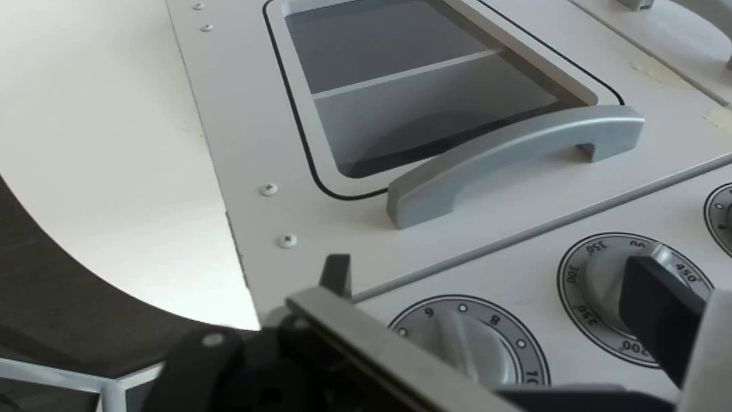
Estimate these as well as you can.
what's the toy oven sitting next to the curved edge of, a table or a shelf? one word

Table

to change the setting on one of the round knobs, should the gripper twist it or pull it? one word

Twist

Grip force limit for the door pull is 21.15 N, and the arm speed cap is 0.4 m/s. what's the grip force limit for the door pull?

The grip force limit is 21.15 N.

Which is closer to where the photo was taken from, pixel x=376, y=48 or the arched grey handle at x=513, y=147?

the arched grey handle at x=513, y=147

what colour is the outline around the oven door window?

The outline around the window is black.

